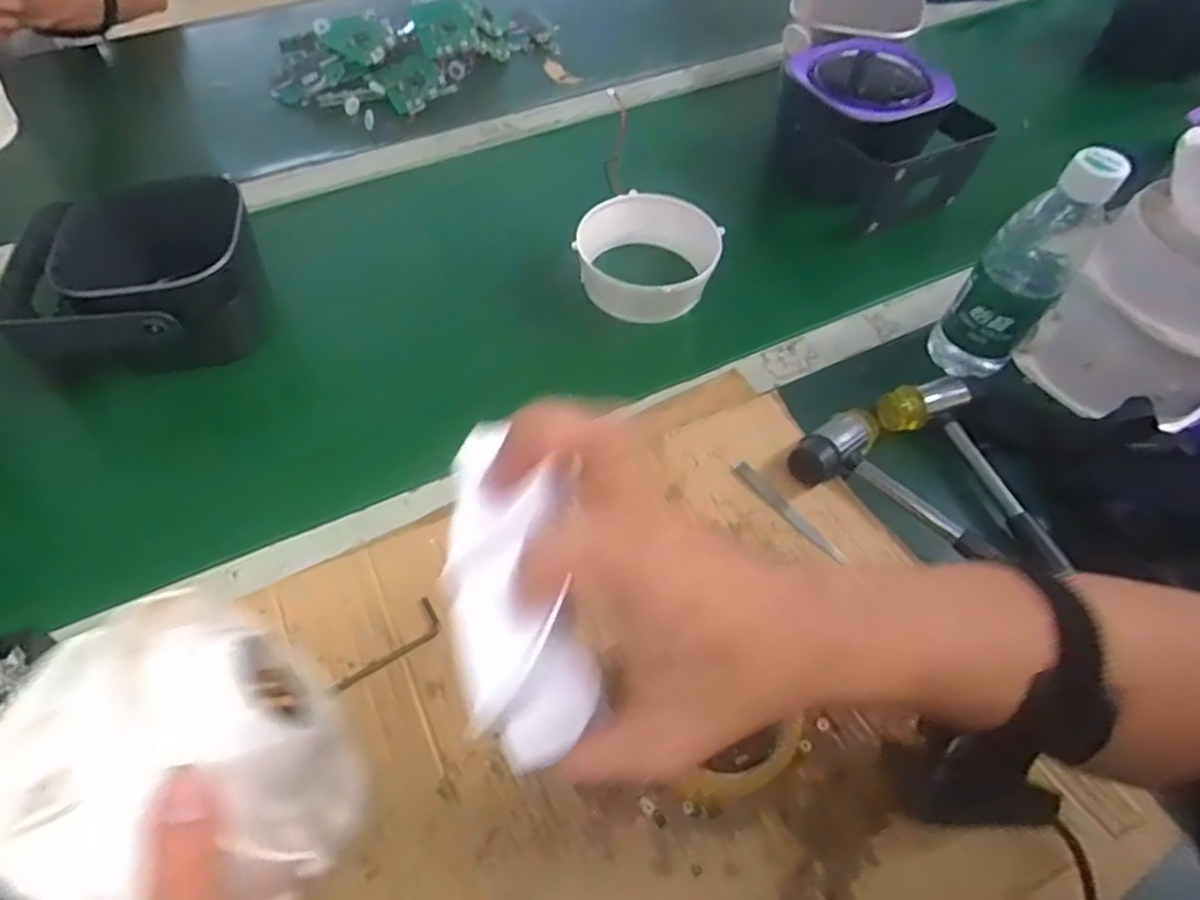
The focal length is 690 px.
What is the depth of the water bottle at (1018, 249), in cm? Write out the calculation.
Edges: (1105, 146), (953, 375)
Physical size ≈ 20.5 cm
Apparent size = √((1105 − 953)² + (375 − 146)²) = 275 px
Depth = focal length × physical size / apparent size = 690 × 20.5 / 275 = 51.4 cm
